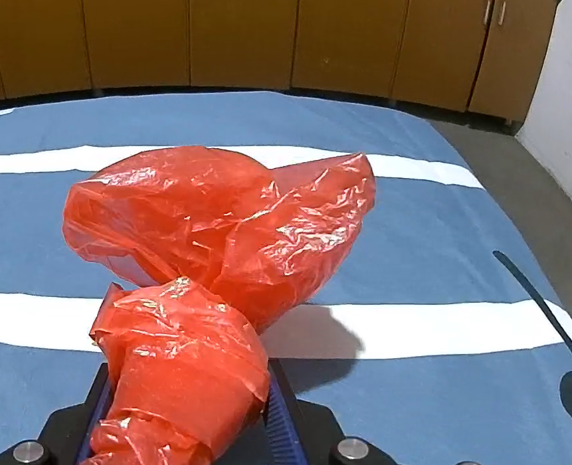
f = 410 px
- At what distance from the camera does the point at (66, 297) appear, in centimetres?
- 15.9 cm
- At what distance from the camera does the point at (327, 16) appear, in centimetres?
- 130.9 cm
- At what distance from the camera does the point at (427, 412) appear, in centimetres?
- 14.4 cm
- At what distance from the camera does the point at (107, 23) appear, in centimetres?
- 119.6 cm
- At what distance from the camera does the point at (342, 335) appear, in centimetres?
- 16.7 cm
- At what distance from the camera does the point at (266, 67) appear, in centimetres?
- 141.9 cm
